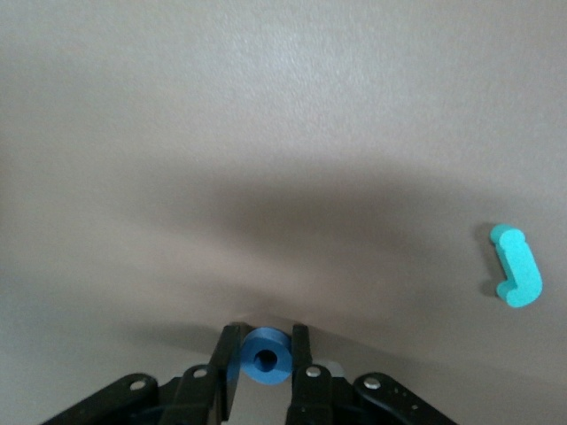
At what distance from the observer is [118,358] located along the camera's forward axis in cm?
16.8

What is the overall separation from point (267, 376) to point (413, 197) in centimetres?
10.0

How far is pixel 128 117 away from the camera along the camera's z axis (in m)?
0.141

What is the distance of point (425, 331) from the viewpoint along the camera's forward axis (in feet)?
0.491

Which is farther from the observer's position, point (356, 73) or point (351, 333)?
point (351, 333)

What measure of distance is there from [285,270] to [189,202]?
0.167ft

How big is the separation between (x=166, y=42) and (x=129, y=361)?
0.147 meters

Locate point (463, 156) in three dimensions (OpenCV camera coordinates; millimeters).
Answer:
(69, -23, 132)

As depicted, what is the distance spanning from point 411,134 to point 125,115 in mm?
116

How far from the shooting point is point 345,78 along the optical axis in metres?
0.130

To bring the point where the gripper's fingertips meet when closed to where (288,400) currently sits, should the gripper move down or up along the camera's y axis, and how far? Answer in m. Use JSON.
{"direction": "down", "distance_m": 0.026}

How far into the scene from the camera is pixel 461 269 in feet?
0.467

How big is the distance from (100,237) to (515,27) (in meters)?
0.185

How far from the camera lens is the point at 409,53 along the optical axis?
126 millimetres

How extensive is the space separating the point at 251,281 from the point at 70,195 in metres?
0.089

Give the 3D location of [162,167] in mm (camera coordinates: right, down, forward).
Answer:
(-52, -21, 145)

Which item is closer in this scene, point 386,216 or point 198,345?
point 386,216

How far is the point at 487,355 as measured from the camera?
0.149m

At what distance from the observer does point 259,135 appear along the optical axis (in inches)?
5.43

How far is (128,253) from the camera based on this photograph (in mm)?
155

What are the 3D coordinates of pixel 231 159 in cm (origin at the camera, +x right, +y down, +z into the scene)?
(-2.2, -2.3, 14.1)

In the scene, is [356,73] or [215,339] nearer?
[356,73]

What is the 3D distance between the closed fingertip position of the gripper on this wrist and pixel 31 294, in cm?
11.6

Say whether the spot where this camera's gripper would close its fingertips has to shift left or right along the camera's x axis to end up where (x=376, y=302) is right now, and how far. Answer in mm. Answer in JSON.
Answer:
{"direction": "right", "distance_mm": 50}

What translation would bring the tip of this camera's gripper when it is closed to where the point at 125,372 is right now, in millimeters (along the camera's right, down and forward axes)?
(-70, 15, 5)
